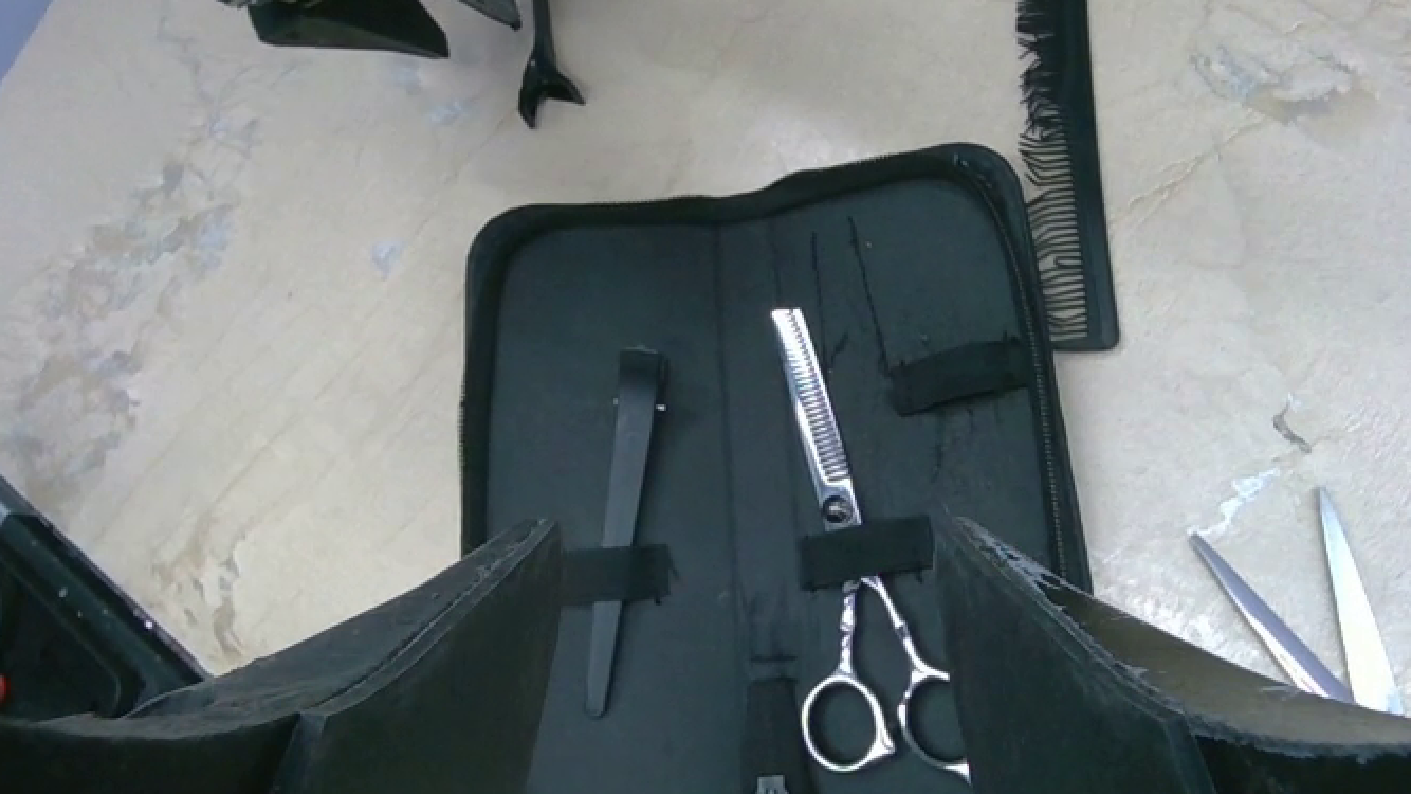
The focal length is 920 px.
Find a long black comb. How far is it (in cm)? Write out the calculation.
Location: (1058, 145)
Edges: (1026, 123), (1094, 117)
Apparent size = sqrt((1094 - 1026)^2 + (123 - 117)^2) = 68 px
Actual size: about 2.1 cm
Distance from the camera = focal length * actual size / apparent size = 920 * 2.1 / 68 = 28.4 cm
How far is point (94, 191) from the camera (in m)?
0.472
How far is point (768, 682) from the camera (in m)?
0.278
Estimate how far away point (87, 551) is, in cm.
40.5
